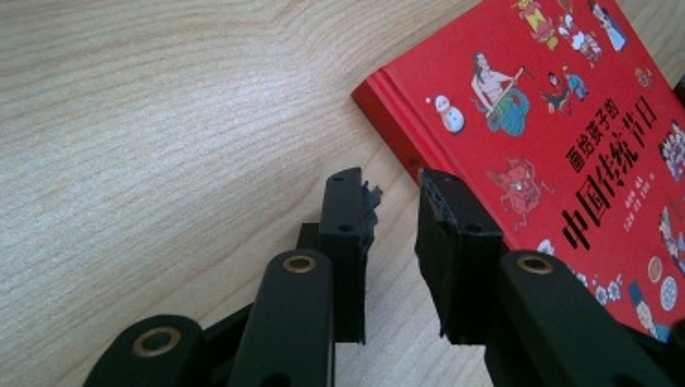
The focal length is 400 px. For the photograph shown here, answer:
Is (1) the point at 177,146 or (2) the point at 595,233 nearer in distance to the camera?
(1) the point at 177,146

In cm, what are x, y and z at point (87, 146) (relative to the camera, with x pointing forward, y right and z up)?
(9.5, -6.0, 1.1)

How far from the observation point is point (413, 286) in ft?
0.41

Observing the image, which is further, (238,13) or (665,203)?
(665,203)

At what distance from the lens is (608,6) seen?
0.675ft

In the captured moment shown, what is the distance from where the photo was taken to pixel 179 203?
0.10m

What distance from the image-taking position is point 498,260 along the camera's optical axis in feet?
0.24

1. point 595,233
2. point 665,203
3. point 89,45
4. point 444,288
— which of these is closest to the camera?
point 444,288

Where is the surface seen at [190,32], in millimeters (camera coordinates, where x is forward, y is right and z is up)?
(112, -42, 45)

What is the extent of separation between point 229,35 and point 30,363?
93mm

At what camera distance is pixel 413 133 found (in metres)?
0.11

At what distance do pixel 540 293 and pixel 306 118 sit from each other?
0.273 feet

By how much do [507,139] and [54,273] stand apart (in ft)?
0.43

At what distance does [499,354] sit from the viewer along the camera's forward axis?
0.07 meters

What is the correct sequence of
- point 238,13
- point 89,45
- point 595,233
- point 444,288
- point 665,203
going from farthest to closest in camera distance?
1. point 665,203
2. point 595,233
3. point 238,13
4. point 89,45
5. point 444,288

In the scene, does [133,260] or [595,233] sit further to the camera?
[595,233]

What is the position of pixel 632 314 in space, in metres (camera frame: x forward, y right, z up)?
(0.150, 0.112, -0.046)

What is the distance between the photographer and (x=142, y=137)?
10.0cm

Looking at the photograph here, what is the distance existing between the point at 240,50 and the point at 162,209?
0.05 meters

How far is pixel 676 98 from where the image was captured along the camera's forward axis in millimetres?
217

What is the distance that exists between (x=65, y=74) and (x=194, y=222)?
1.81 inches

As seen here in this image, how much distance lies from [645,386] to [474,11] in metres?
0.14

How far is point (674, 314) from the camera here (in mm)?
165
